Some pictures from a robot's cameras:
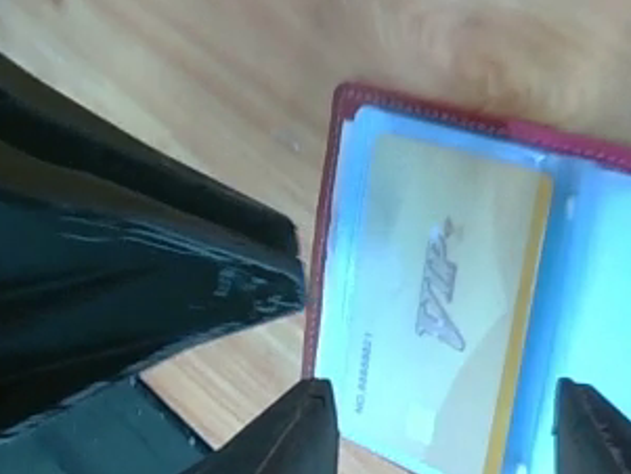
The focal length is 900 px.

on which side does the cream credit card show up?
Right.
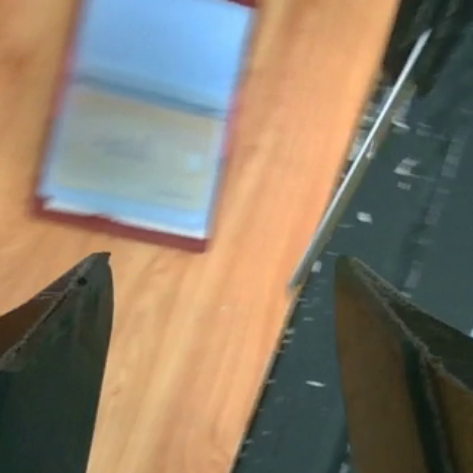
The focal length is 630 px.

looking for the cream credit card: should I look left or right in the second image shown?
Left.
